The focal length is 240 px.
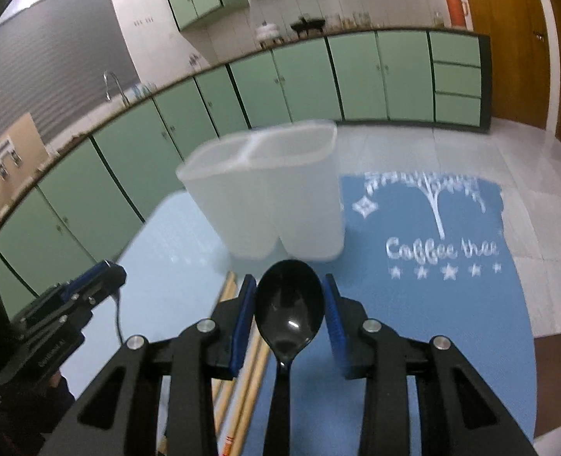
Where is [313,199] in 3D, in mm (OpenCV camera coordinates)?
(27, -23, 189)

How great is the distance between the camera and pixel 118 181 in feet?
3.921

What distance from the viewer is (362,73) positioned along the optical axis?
4.526 feet

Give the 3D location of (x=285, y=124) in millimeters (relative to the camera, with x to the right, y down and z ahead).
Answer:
(37, -936, 2005)

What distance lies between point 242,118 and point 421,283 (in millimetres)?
2229

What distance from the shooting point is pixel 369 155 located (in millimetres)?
1347

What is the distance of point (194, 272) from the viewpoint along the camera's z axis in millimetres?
289

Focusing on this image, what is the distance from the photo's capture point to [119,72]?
1.350 m

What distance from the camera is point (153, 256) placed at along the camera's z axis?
1.117 ft

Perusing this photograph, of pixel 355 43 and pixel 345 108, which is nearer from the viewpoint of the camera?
pixel 355 43

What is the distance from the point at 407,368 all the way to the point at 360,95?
1.867 metres

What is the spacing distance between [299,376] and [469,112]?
1900 mm

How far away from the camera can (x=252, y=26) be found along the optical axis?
1.796 meters

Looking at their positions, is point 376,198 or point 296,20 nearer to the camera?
point 376,198

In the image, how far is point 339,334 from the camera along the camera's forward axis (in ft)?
0.258

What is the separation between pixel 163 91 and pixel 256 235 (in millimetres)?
1600

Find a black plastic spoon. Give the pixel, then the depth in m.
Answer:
[289, 307], 0.114 m

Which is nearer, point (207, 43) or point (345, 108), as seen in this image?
point (345, 108)
